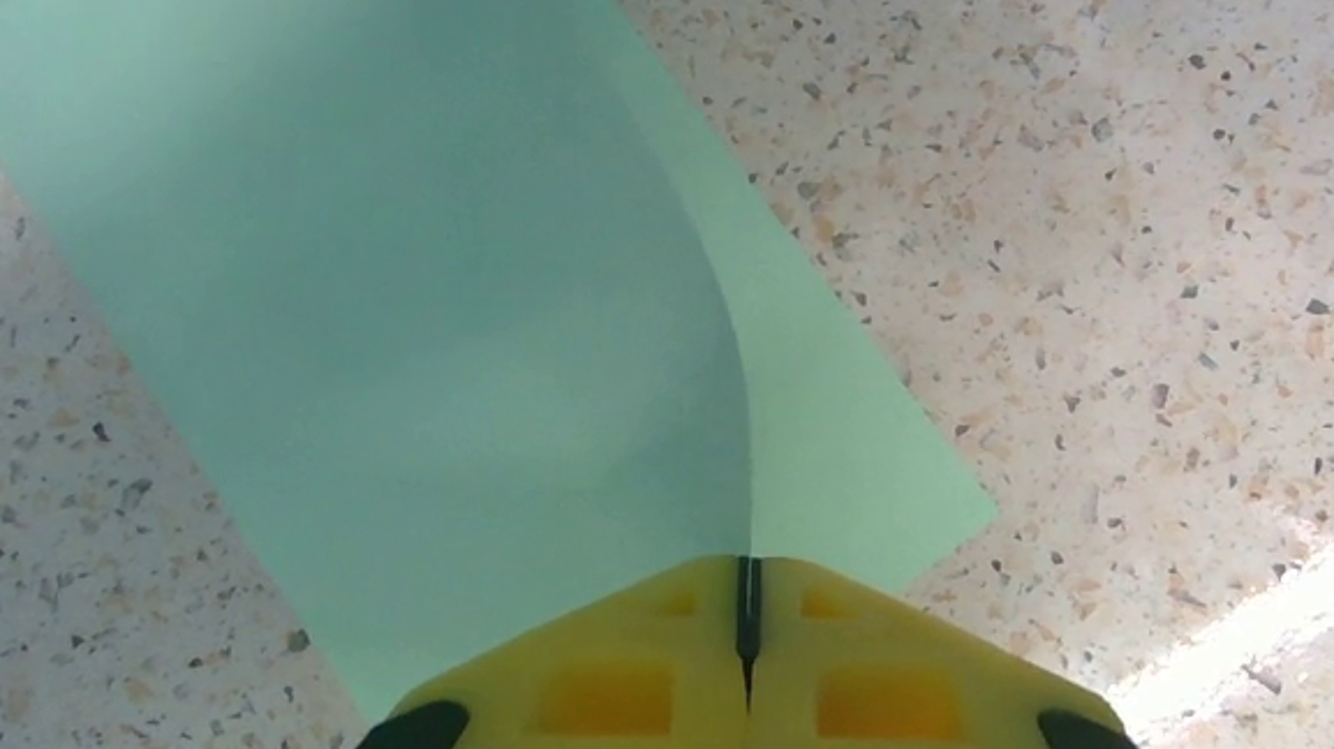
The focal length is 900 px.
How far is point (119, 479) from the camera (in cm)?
14.5
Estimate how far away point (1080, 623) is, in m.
0.128
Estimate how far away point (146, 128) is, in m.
0.153
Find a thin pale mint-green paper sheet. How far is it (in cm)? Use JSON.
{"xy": [491, 347], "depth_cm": 14.2}
